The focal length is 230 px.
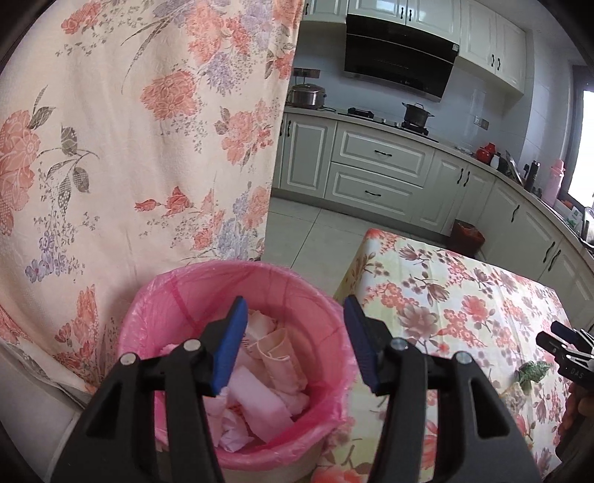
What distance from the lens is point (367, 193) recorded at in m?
1.684

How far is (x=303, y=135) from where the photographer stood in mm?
1590

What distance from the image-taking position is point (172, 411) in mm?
44

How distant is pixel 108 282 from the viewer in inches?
8.36

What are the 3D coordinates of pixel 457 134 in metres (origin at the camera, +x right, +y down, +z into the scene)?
(1.522, -1.039, 1.560)

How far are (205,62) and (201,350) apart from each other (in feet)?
1.168

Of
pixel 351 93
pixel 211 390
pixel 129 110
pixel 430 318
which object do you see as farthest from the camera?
pixel 351 93

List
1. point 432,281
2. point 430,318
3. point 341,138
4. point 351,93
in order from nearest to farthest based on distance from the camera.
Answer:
point 430,318
point 432,281
point 341,138
point 351,93

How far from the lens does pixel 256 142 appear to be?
1.602 ft

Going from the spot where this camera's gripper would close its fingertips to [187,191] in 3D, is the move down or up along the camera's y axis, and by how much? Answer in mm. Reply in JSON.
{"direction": "up", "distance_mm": 114}

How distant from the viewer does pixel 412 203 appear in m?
1.600

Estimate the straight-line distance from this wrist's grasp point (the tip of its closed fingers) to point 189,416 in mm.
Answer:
92

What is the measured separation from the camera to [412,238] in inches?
69.00

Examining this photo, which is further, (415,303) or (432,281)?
(432,281)

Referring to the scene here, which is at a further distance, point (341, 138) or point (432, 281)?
point (341, 138)

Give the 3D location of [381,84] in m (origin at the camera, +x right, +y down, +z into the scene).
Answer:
(0.772, -1.439, 1.577)

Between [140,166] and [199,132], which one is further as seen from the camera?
[199,132]

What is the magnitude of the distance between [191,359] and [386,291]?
1.197 ft

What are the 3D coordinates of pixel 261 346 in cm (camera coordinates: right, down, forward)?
(-4.7, 13.8, 29.0)

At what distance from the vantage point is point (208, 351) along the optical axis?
0.248 ft

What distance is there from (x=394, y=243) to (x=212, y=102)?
0.470m

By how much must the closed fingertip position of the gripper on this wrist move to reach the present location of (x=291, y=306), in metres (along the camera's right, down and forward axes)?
(-0.006, 0.047, 0.166)

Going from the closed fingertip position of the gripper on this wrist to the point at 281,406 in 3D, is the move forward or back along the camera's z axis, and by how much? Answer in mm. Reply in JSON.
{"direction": "forward", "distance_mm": 83}

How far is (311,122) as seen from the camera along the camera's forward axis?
1.513 m

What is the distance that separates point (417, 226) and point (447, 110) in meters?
1.173

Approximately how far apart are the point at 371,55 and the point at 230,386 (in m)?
2.169

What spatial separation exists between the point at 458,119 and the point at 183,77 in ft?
7.542
